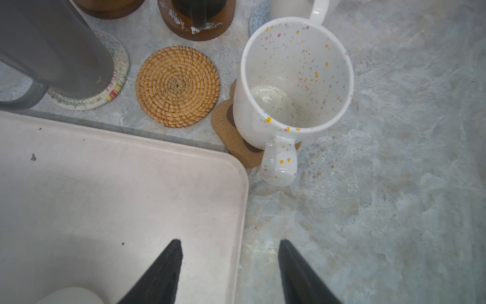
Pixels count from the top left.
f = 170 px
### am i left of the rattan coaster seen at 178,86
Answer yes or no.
no

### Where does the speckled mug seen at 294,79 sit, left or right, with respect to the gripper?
right

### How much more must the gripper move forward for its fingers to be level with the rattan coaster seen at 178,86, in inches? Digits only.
6.9

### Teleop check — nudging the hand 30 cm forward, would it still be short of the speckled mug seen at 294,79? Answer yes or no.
no

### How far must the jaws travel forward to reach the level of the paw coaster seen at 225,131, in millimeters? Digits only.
142

